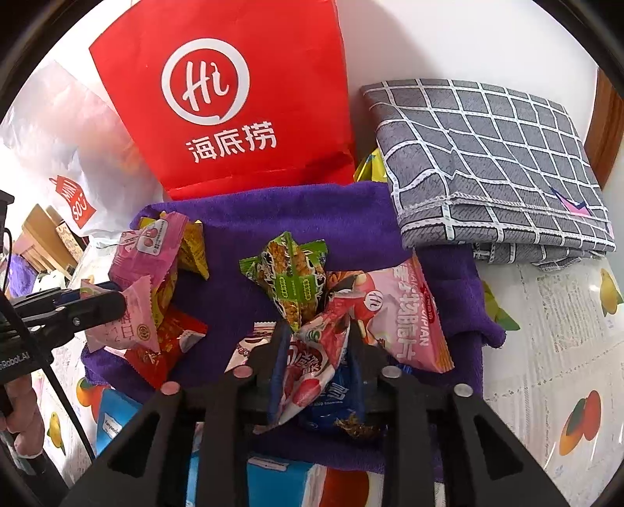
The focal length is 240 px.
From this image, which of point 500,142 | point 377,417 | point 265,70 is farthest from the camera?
point 500,142

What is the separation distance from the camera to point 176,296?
205 mm

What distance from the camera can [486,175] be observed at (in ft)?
0.513

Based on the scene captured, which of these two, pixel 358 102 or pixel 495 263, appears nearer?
pixel 495 263

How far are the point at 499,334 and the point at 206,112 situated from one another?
0.899 ft

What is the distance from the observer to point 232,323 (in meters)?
0.182

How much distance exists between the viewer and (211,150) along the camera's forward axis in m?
0.198

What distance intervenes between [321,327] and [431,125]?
0.728 ft

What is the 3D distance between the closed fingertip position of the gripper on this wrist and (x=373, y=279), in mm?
42

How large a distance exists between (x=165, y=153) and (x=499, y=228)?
31.0cm

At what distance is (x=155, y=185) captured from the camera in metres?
0.254

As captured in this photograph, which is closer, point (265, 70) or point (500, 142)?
point (265, 70)

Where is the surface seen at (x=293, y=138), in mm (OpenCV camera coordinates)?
(-20, -109, 186)

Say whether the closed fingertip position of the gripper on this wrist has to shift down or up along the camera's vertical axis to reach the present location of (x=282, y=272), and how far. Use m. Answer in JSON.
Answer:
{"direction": "up", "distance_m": 0.032}

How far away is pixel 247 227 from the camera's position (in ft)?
0.784

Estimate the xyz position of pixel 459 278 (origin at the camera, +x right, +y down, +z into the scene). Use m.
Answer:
(0.094, 0.009, 0.140)

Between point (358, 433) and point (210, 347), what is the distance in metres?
0.128

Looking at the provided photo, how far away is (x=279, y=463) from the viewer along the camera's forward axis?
0.082m

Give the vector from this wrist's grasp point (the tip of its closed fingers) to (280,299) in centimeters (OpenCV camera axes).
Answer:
(-2.3, -1.5, 1.6)

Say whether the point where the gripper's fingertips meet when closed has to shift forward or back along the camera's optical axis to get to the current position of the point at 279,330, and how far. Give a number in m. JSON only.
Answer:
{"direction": "back", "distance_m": 0.023}

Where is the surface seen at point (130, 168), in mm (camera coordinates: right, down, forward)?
(-235, -122, 216)

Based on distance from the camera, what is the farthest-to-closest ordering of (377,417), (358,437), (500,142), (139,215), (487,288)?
1. (139,215)
2. (500,142)
3. (487,288)
4. (358,437)
5. (377,417)

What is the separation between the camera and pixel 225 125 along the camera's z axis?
0.174 m

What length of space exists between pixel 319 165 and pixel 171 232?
0.141 metres

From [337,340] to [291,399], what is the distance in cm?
3.3

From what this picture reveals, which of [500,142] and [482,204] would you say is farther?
[500,142]

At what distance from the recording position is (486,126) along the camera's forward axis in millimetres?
191
